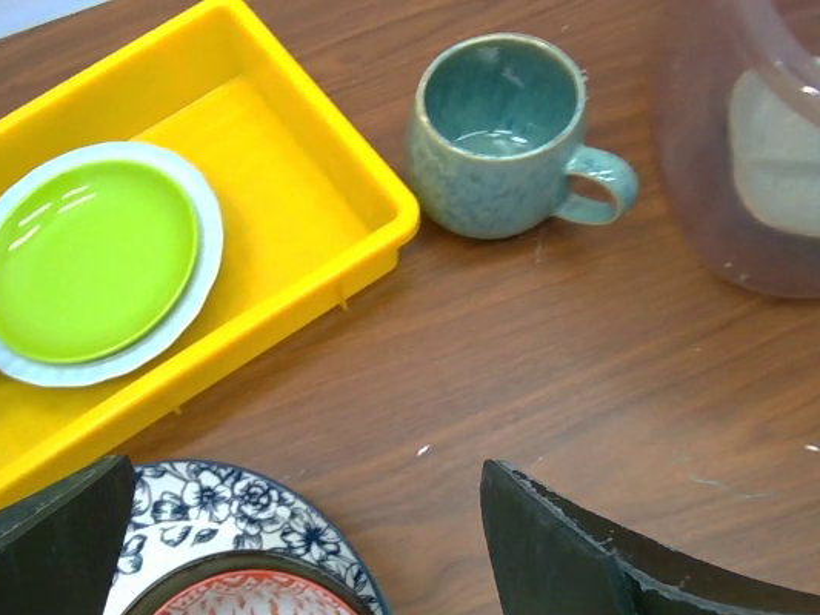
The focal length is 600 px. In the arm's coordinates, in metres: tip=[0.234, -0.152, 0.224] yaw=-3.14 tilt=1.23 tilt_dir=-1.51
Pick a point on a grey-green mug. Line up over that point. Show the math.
Grey-green mug: at (500, 106)
Spot straight below the gripper: (375, 553)
Error right in the image ~ 0.093 m
Error up in the image ~ 0.279 m
Image right, in the arm's axes = (cos(yaw), sin(yaw)) = (cos(-3.14), sin(-3.14)) = (-1.000, -0.002)
Image up, in the arm's axes = (-sin(yaw), cos(yaw)) = (0.002, -1.000)
Move = error right * image right + error up * image up = 0.093 * (-1.000, -0.002) + 0.279 * (0.002, -1.000) = (-0.092, -0.279) m
Goal = tip + move = (0.234, -0.152) + (-0.092, -0.279) = (0.142, -0.431) m
Distance to move = sqrt((-0.092)**2 + (-0.279)**2) = 0.294 m
Lined up to begin with (within 0.02 m)? 0.294 >= 0.02, so no
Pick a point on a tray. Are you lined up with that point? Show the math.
Tray: at (210, 88)
Spot straight below the gripper: (375, 553)
Error right in the image ~ -0.120 m
Error up in the image ~ 0.349 m
Image right, in the arm's axes = (cos(yaw), sin(yaw)) = (cos(-3.14), sin(-3.14)) = (-1.000, -0.002)
Image up, in the arm's axes = (-sin(yaw), cos(yaw)) = (0.002, -1.000)
Move = error right * image right + error up * image up = -0.120 * (-1.000, -0.002) + 0.349 * (0.002, -1.000) = (0.121, -0.349) m
Goal = tip + move = (0.234, -0.152) + (0.121, -0.349) = (0.355, -0.501) m
Distance to move = sqrt(0.121**2 + (-0.349)**2) = 0.369 m
Lined up (within 0.02 m)? 0.369 >= 0.02, so no
